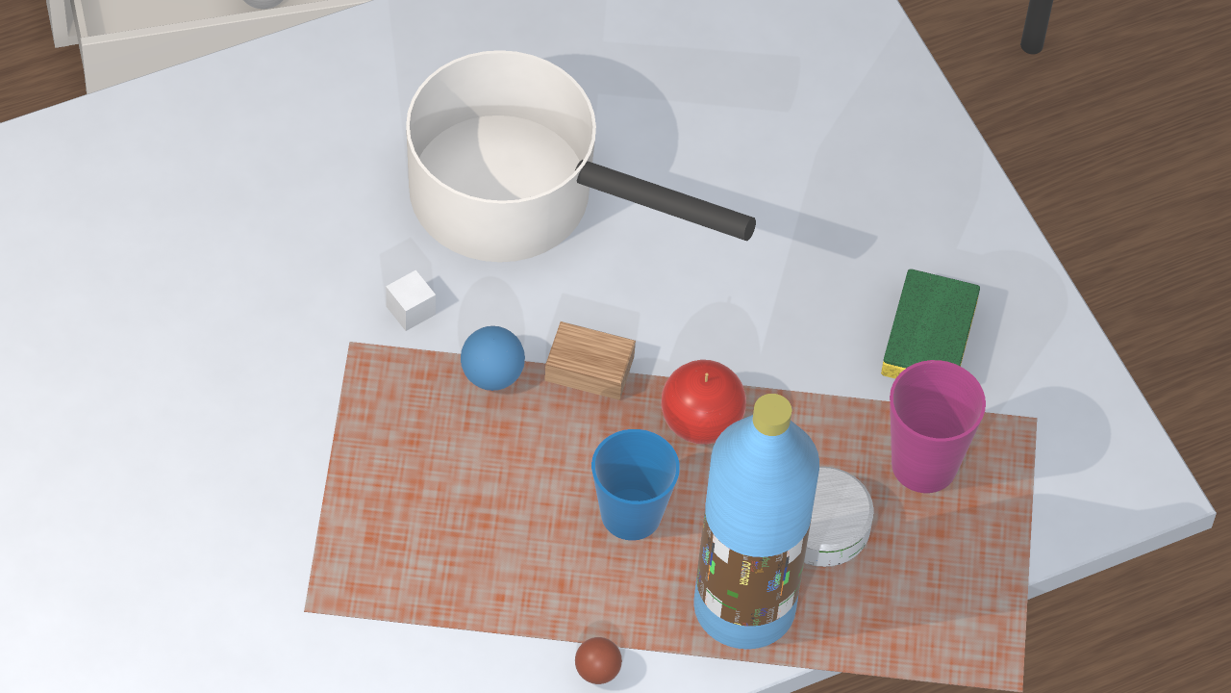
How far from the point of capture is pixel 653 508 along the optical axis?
3387mm

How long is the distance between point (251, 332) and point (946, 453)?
0.63 m

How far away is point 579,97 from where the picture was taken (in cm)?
359.6

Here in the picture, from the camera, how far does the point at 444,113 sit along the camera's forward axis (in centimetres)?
364.8

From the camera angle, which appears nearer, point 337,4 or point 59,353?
point 59,353

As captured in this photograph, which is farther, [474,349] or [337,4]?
[337,4]

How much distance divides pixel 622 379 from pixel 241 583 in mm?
381

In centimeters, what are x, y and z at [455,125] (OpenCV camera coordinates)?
(-14.8, -20.4, 367.3)

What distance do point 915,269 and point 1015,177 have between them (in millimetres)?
1221

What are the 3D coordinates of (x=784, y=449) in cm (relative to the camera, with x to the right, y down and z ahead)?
(13.4, 8.2, 317.1)

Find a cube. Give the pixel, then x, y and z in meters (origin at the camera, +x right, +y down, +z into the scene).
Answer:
(411,300), at (-0.181, -0.041, 3.530)

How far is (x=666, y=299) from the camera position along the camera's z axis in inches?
141.01

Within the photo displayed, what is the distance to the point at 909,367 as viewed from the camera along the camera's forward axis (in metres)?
3.43

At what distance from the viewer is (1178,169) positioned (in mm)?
4790

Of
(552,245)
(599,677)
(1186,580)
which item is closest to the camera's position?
(599,677)

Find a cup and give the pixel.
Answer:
[634, 481]

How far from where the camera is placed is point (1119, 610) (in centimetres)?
445.1

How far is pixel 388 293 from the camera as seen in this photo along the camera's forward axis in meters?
3.54

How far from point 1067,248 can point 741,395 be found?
4.371ft
